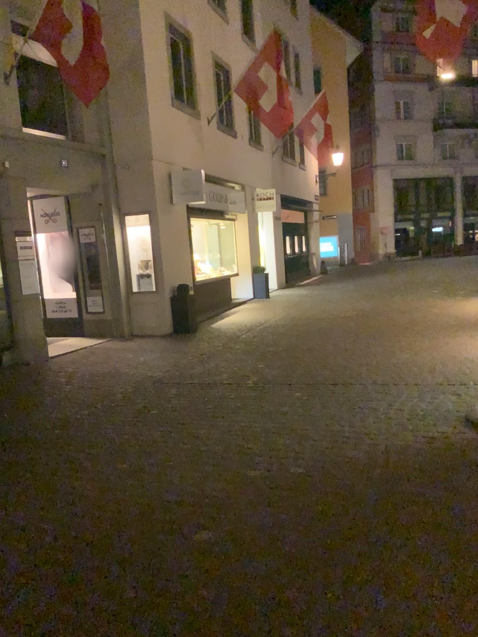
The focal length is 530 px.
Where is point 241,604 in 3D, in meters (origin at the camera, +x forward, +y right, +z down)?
(2.22, 0.01, 1.23)

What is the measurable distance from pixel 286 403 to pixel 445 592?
2.80 meters

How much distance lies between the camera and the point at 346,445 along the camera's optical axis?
3.74 metres

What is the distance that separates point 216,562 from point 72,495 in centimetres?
138

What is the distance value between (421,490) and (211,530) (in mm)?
1190

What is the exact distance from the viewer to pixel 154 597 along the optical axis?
7.70 feet

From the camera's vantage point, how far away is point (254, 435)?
4.19 meters

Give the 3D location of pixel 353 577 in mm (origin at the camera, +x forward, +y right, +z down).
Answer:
(2295, 502, 1155)

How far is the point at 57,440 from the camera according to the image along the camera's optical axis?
15.2 ft

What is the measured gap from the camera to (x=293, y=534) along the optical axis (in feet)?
8.81

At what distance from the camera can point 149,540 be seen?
282 centimetres

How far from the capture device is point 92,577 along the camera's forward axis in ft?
8.40

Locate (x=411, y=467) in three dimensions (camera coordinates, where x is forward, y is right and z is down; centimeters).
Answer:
(326, 107, 97)

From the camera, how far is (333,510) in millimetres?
2877

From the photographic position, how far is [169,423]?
4762 millimetres
